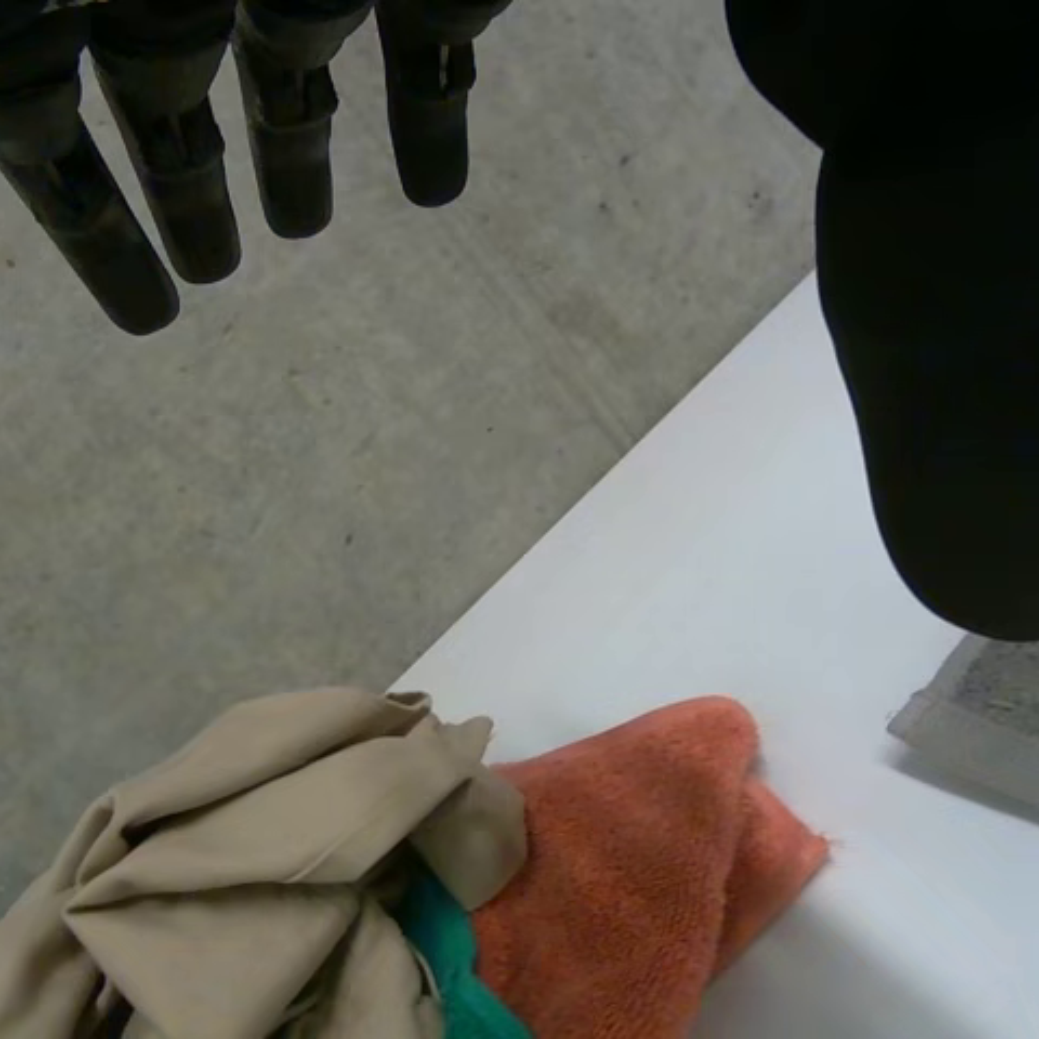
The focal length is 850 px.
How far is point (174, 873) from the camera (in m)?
0.26
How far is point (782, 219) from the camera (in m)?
0.68
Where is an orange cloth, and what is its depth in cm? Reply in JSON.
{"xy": [628, 847], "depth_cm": 27.2}
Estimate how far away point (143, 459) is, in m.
0.56
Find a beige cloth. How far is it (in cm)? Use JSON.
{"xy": [262, 869], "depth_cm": 26.1}
